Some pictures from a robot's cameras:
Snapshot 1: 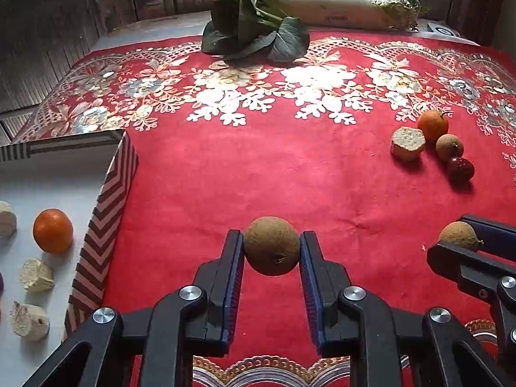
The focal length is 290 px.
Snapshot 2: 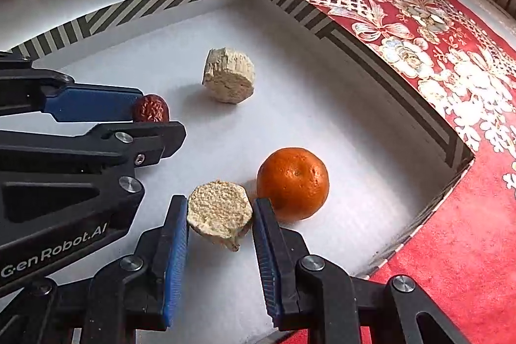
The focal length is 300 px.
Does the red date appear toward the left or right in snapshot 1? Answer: right
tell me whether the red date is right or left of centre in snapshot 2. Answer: left
